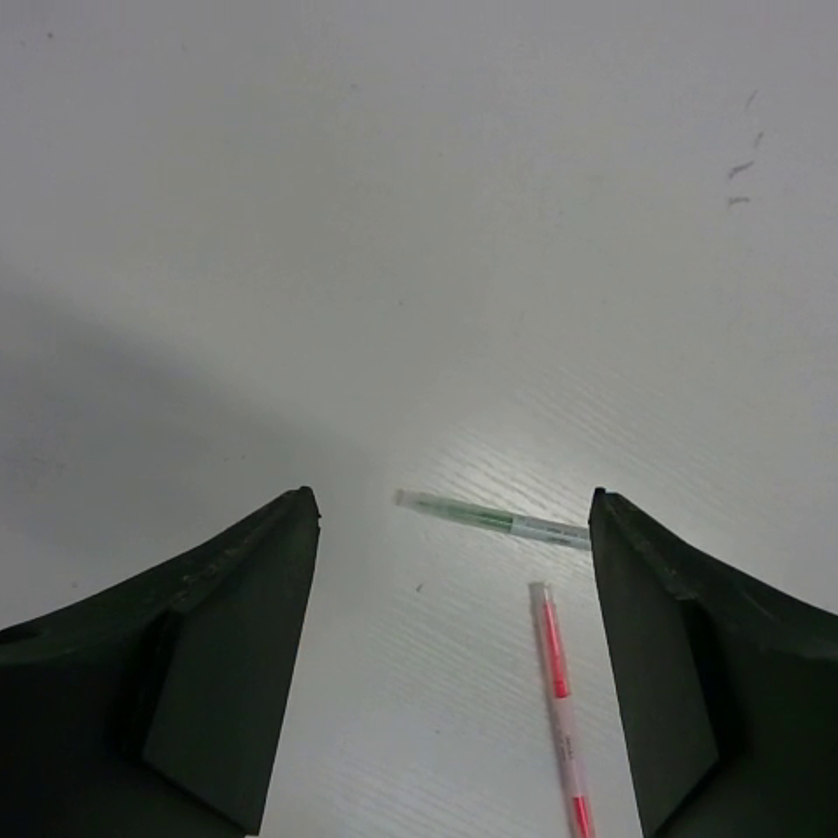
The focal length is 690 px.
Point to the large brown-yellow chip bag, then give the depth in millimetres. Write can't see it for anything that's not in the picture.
can't see it
The gripper must shift which way to line up with the pink-red pen at (555,698), left or right? Write can't see it for anything that's not in the picture.
right
Do you have the thin green pen in sight? True or false?
true
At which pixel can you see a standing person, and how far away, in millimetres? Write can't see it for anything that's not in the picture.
can't see it
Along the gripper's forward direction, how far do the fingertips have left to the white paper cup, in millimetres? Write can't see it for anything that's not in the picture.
can't see it
